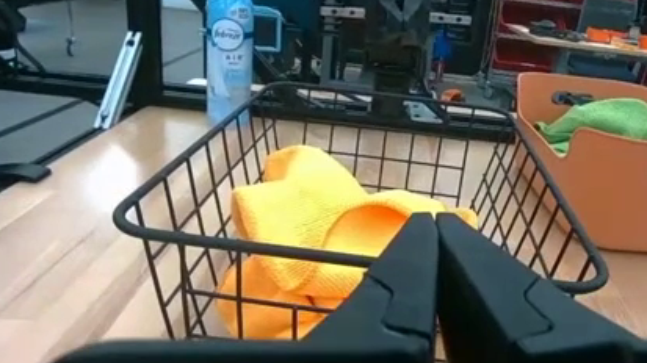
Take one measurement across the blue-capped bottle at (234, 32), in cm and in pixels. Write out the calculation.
Physical size ≈ 5.6 cm
Edges: (207, 32), (253, 32)
Size in the image = 253 - 207 = 46 px
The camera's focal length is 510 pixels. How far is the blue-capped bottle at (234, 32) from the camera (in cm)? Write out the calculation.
Distance from the camera = focal length · physical size / size in the image = 510 · 5.6 / 46 = 62.1 cm
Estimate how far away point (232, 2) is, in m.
0.626
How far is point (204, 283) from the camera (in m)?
0.369
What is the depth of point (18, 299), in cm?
33.3
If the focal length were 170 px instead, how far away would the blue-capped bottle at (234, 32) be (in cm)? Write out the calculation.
Distance from the camera = focal length · physical size / size in the image = 170 · 5.6 / 46 = 20.7 cm
